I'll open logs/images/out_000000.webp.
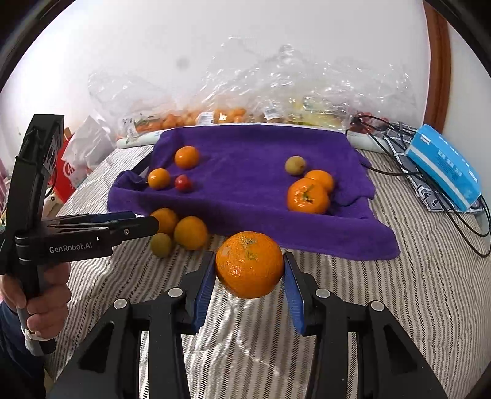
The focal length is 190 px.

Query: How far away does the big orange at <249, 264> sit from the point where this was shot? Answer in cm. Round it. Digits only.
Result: 10
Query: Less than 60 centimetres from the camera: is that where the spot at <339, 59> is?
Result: yes
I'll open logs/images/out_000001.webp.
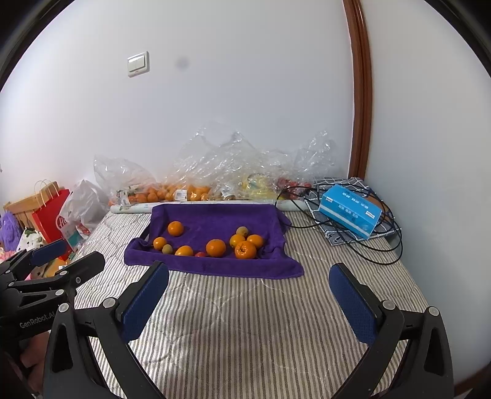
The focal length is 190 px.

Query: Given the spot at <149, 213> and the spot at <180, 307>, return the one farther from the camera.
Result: spot at <149, 213>
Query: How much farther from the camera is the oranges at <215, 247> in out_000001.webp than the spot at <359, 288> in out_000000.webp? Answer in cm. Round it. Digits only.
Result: 25
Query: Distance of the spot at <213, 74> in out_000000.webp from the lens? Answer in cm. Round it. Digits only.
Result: 37
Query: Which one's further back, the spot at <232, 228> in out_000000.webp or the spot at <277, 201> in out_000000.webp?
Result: spot at <277, 201> in out_000000.webp
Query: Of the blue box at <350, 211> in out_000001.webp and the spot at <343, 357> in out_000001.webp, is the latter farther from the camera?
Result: no
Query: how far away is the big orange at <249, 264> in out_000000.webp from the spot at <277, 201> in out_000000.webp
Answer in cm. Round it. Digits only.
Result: 13
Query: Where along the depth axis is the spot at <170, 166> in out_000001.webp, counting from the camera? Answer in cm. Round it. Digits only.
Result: 66
